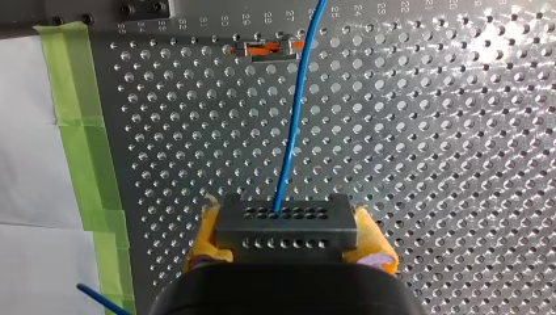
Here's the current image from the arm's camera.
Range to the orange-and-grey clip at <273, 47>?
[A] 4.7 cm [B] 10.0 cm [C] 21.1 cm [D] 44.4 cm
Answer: C
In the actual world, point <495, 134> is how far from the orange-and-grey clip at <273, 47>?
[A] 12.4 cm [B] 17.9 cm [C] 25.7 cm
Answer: C
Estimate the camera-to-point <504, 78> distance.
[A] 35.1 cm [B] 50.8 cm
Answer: A
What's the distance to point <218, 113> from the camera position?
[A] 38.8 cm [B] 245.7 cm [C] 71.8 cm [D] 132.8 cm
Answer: A
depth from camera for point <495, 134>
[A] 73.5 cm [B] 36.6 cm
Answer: B
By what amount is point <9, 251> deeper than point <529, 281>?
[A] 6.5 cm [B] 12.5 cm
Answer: A
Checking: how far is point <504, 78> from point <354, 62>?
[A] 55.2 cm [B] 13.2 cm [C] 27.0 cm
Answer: B
